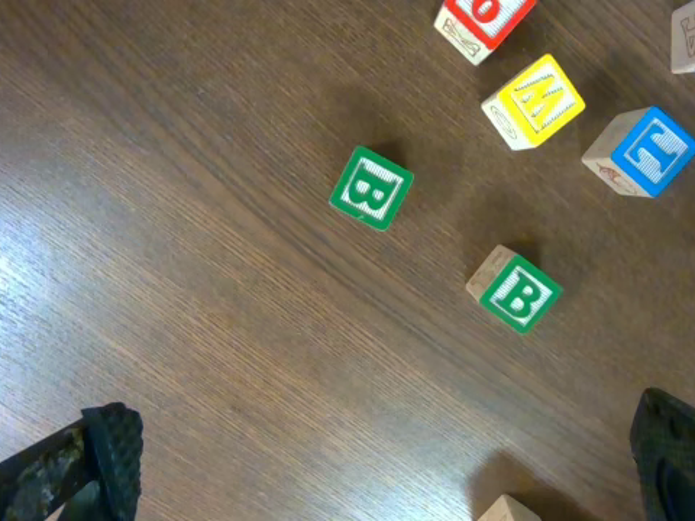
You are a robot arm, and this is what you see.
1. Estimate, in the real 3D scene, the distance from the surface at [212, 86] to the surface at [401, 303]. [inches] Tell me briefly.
approx 5.9 in
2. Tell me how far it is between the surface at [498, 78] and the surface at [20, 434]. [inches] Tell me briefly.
I'd say 13.1 in.
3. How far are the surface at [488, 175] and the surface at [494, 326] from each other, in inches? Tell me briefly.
~3.2 in
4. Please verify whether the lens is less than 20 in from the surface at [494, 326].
yes
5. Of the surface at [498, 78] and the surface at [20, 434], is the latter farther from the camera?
yes
